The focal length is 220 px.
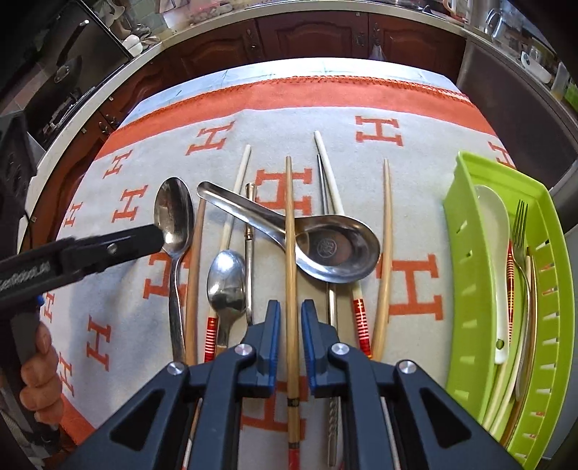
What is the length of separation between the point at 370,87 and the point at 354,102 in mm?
54

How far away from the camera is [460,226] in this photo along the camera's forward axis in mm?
112

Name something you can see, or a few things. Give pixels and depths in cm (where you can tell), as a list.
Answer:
- fork [520,231]
- green slotted tray [466,217]: 10.2 cm
- smaller steel spoon [225,282]: 13.3 cm
- H-patterned cloth [415,289]: 12.2 cm
- white ceramic spoon [495,223]
- wooden chopstick [289,235]: 13.6 cm

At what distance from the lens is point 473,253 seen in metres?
0.09

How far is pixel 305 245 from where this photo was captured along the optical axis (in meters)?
0.14

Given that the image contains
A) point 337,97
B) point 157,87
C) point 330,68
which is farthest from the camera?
point 157,87

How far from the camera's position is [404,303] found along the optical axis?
0.12 metres

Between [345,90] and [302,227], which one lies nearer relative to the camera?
[302,227]

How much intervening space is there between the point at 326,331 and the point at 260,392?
0.04 meters

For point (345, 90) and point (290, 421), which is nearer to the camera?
point (290, 421)

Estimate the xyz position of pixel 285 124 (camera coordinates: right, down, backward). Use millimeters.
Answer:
(-4, -125, -196)

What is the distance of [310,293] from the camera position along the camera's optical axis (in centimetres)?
13.1

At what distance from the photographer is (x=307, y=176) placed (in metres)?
0.17

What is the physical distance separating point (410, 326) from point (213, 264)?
0.13 m

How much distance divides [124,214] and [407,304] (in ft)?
0.88

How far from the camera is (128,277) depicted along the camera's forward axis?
15.6 centimetres

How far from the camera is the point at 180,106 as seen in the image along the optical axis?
26.1 cm

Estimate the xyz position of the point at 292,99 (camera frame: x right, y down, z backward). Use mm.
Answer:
(3, -174, -215)
